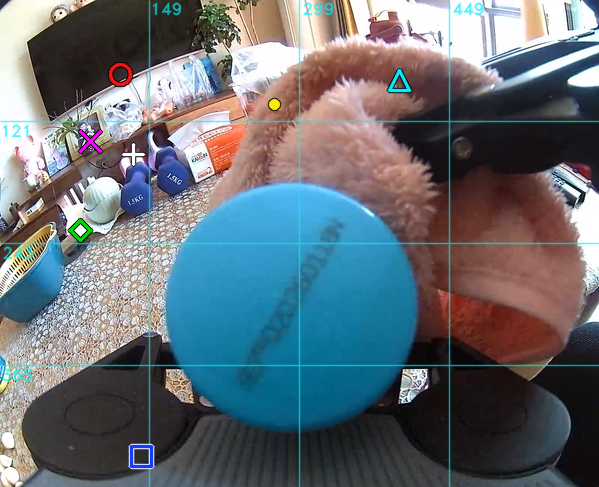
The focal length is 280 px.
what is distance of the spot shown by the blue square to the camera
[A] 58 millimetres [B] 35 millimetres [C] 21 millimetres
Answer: B
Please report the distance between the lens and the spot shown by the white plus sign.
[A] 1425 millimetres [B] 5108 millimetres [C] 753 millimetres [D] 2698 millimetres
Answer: A
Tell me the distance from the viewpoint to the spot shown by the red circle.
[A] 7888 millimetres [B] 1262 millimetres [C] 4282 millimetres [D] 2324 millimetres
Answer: B
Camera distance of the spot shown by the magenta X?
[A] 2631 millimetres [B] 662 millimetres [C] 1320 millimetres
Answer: C
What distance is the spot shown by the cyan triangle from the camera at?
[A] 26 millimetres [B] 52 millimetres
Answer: B
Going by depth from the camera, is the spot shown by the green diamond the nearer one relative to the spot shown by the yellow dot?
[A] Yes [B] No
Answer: B
